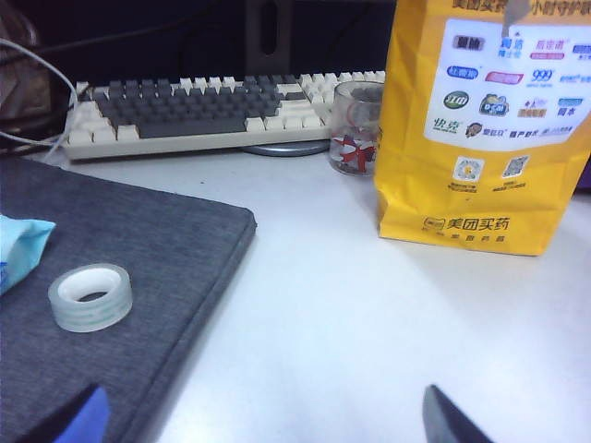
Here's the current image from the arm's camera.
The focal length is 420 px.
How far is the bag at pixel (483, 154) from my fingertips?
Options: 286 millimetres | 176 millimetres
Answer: 286 millimetres
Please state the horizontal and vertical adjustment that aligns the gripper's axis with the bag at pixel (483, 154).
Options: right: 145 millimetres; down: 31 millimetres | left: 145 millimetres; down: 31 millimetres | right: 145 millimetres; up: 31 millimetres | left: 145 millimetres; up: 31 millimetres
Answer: right: 145 millimetres; down: 31 millimetres
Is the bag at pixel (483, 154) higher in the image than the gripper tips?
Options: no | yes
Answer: yes
